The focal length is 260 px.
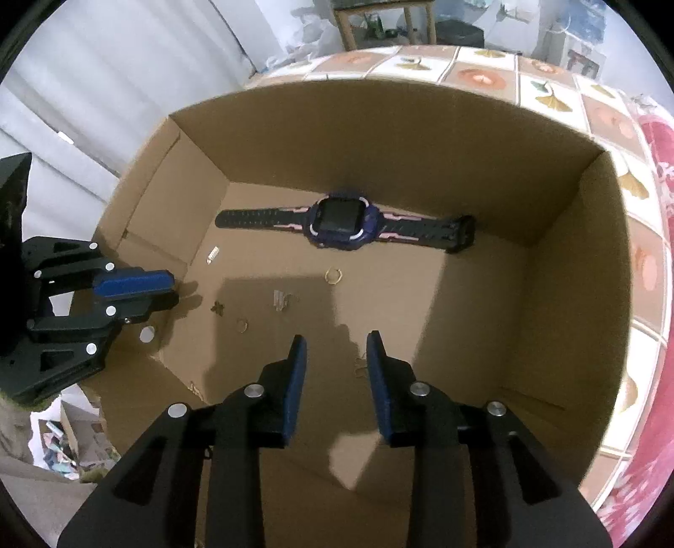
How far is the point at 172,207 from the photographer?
19.5cm

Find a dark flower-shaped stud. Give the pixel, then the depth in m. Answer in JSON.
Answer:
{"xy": [218, 307], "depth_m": 0.210}

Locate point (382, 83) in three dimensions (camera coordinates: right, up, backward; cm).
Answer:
(2.2, 8.8, -9.1)

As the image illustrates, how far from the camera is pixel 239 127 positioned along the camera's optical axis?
0.515 feet

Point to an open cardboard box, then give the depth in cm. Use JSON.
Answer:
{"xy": [421, 139], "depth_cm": 11.4}

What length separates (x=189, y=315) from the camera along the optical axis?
0.218 m

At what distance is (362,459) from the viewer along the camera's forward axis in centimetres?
14.4

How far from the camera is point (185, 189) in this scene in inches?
7.94

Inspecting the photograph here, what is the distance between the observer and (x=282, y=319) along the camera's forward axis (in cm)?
18.9

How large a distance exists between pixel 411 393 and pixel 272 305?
14.2cm

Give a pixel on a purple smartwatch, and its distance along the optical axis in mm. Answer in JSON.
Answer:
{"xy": [341, 223], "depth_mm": 182}

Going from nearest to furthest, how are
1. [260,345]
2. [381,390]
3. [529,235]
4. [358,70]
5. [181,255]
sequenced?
[381,390], [529,235], [260,345], [181,255], [358,70]

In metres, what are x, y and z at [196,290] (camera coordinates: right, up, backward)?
(-0.131, -0.011, -0.224)

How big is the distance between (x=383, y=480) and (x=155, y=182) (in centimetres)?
28.8

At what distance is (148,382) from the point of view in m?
0.162

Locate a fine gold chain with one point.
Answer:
(360, 366)

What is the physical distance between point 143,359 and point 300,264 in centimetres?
18.2

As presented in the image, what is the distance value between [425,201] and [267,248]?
0.130 meters

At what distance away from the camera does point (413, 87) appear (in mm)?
86

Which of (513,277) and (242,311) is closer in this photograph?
(513,277)
